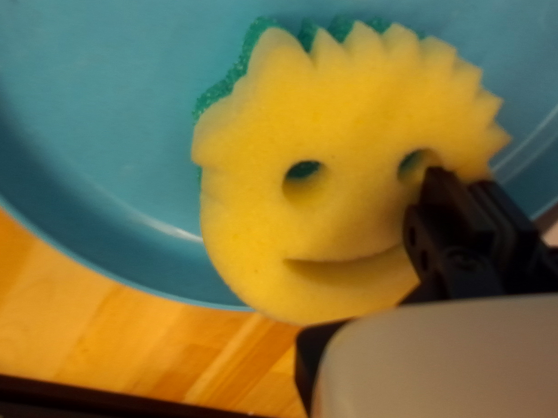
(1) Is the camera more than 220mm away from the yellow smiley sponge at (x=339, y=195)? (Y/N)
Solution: N
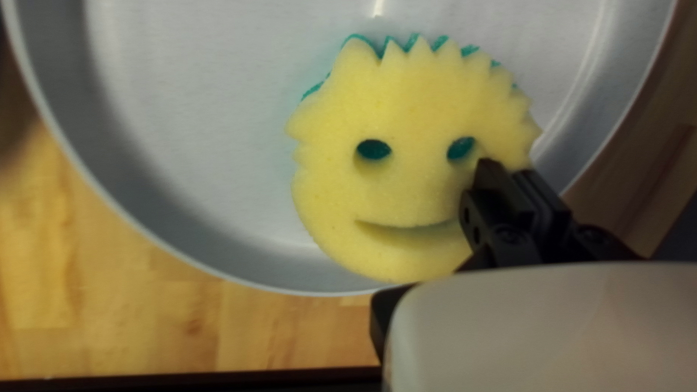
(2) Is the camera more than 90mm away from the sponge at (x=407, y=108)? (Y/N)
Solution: Y
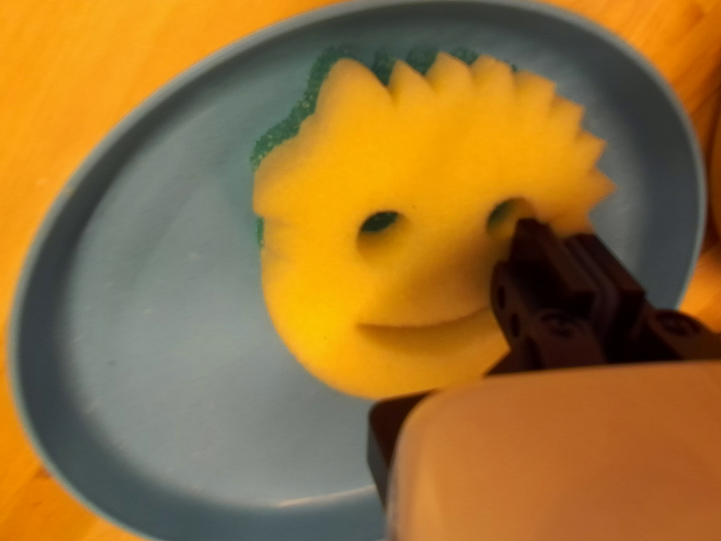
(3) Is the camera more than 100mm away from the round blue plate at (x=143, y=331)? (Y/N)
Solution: Y
